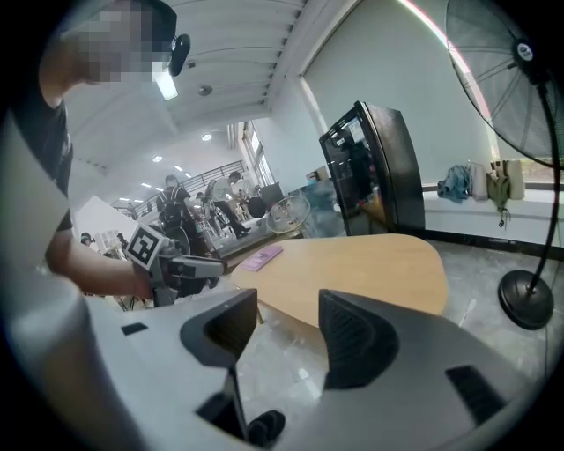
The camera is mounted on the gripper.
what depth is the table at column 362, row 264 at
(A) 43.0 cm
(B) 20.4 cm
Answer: (A) 43.0 cm
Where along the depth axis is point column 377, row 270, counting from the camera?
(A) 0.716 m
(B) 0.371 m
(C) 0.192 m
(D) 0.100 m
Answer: (B) 0.371 m
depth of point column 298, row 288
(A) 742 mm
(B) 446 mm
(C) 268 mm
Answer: (B) 446 mm
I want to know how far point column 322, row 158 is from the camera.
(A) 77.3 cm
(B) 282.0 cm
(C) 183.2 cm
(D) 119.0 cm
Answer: (C) 183.2 cm
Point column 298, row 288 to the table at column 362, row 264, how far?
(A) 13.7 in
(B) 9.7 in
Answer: (B) 9.7 in
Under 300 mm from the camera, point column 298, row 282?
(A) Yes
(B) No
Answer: (B) No
